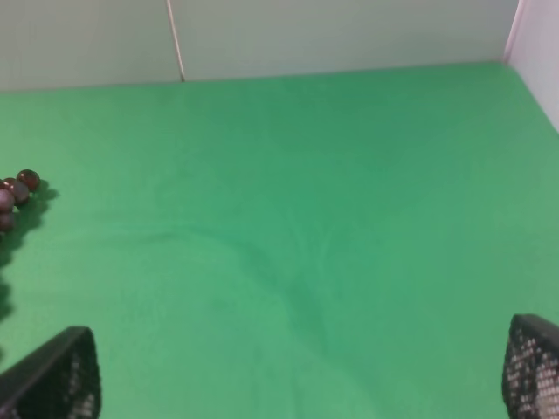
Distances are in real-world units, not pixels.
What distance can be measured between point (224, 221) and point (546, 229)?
0.29m

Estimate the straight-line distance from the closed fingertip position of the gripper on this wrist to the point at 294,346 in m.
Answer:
0.28

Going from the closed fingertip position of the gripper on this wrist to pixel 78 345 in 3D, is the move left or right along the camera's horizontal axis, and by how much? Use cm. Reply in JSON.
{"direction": "left", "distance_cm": 4.6}

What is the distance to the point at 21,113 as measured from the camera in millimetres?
624

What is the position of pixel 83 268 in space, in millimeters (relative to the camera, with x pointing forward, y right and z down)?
(454, -166, 47)

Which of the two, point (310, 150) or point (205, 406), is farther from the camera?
point (310, 150)

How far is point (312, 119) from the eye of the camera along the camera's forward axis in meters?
0.60

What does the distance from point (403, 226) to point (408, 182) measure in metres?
0.06

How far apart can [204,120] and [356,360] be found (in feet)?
1.11

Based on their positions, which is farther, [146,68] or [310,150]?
[146,68]

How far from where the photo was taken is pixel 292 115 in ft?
1.98

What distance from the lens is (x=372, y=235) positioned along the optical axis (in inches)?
18.47

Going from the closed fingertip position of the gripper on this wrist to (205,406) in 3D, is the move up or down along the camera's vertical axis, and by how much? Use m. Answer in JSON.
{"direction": "down", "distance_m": 0.101}

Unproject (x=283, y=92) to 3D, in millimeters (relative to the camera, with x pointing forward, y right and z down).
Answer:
(641, 7, -148)

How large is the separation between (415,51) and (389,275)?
13.50 inches

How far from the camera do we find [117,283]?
1.446ft

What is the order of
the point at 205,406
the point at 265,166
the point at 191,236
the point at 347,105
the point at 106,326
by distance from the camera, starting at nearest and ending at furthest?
the point at 205,406, the point at 106,326, the point at 191,236, the point at 265,166, the point at 347,105

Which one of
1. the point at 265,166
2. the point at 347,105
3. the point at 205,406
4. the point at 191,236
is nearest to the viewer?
the point at 205,406

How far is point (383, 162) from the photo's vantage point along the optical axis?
54.0 centimetres

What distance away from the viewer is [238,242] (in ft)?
1.54

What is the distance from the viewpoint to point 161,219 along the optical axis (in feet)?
1.61

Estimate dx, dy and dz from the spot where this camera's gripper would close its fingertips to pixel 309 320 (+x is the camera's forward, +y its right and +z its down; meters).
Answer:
(0.288, 0.020, 0.052)

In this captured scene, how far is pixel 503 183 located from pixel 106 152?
0.41 meters

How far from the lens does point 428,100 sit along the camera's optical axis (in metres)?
0.62

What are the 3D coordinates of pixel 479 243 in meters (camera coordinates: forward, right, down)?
(0.458, 0.175, 0.026)

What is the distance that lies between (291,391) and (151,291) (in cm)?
14.4
